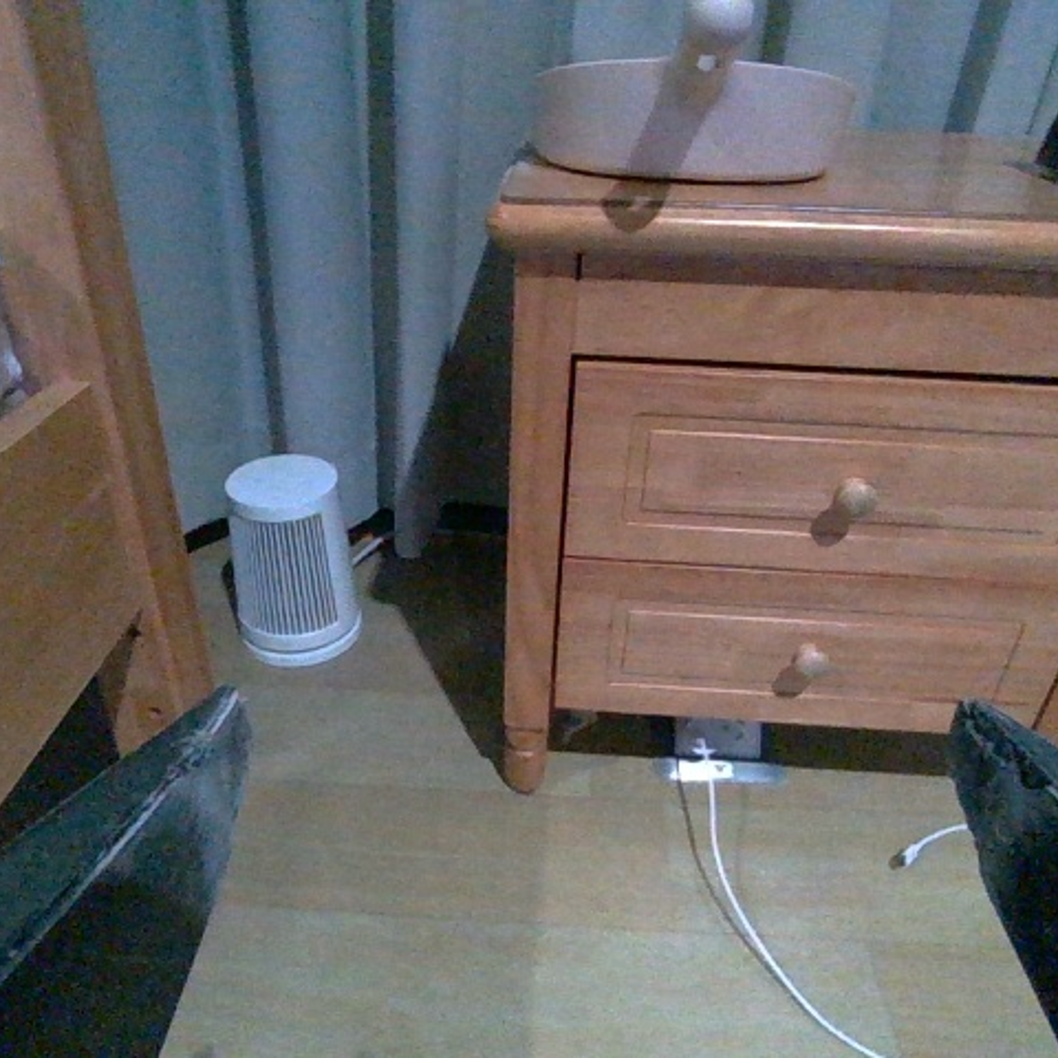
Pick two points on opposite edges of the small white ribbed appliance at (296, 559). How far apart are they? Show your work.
Physical size ≈ 11.8 cm
Edge pixels: (233, 569), (348, 551)
Size in pixels = √((348 - 233)² + (569 - 551)²) = 116 px
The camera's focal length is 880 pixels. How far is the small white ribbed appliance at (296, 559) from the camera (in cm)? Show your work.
Depth = focal length × physical size / size in pixels = 880 × 11.8 / 116 = 89.5 cm
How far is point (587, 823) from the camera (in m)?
0.731
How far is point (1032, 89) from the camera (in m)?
0.762
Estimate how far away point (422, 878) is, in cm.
68.5
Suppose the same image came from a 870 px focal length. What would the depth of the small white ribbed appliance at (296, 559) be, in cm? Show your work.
Depth = focal length × physical size / size in pixels = 870 × 11.8 / 116 = 88.5 cm
